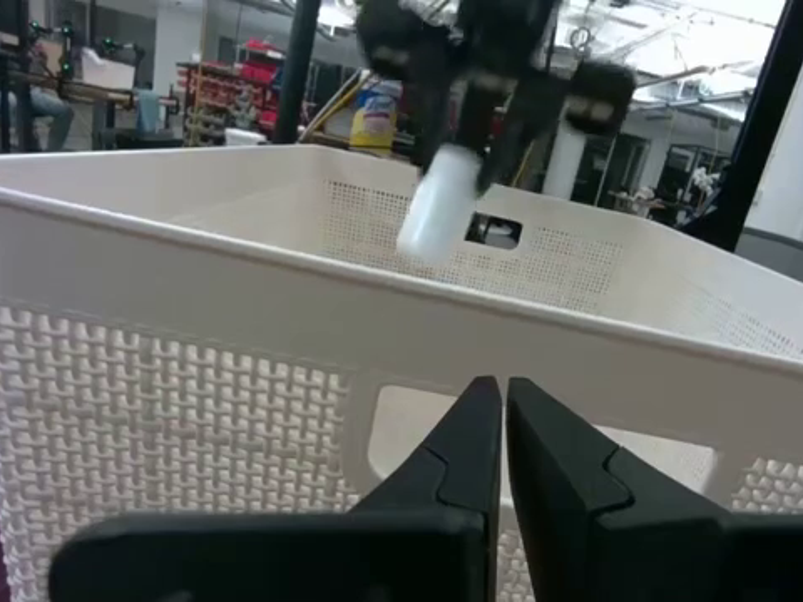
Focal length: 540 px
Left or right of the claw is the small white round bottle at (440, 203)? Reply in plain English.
Left!
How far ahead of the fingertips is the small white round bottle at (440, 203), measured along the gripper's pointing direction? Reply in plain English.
248 mm in the pointing direction.
